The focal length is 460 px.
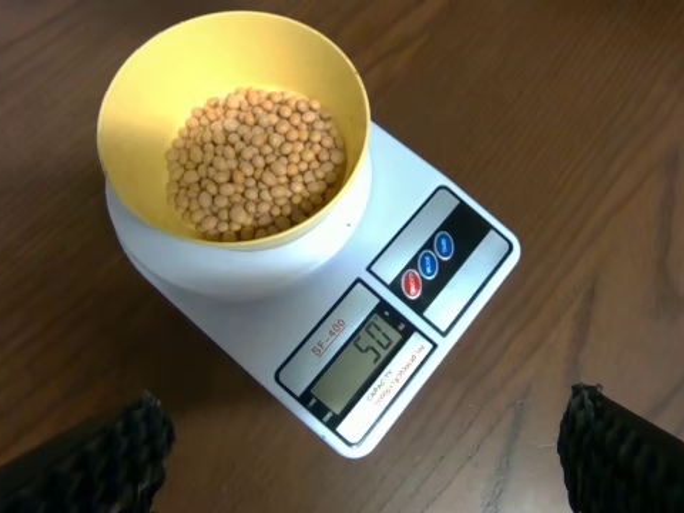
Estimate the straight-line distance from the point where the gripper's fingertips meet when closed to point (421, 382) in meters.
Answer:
0.151

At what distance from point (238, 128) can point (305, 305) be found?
9.8 cm

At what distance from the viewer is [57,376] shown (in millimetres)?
257

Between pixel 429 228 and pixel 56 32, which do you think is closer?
pixel 429 228

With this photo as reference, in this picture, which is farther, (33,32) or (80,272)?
(33,32)

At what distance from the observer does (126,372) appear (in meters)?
0.257

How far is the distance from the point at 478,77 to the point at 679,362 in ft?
0.715

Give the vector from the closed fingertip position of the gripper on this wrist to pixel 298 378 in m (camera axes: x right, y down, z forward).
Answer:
(-0.026, 0.027, 0.139)

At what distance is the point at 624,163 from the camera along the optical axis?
0.291 m

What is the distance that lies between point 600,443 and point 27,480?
0.316ft

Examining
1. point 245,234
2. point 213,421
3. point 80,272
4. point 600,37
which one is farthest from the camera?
point 600,37

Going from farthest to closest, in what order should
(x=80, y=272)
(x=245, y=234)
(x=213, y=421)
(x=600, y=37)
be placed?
(x=600, y=37)
(x=80, y=272)
(x=213, y=421)
(x=245, y=234)

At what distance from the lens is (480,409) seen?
0.246m

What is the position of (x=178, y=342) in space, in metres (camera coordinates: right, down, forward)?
(-0.090, 0.048, 0.261)

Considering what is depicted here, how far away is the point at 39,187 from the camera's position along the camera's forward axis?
29.3 centimetres

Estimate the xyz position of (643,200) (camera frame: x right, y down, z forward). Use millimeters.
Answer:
(193, -36, 282)

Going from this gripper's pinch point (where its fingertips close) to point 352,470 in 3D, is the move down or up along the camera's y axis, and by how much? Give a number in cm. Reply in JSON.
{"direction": "down", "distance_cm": 7.7}

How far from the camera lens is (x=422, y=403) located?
0.249m

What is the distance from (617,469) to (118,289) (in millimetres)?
261

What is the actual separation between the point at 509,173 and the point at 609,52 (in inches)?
5.08

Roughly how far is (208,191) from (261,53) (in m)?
0.077

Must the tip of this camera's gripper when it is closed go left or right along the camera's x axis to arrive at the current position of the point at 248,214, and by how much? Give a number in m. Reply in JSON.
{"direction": "left", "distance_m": 0.050}

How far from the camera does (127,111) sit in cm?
21.9

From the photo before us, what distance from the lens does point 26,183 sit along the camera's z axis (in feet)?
0.965

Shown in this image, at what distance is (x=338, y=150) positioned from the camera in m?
0.239

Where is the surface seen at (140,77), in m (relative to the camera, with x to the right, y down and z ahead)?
(-0.094, -0.084, 0.223)
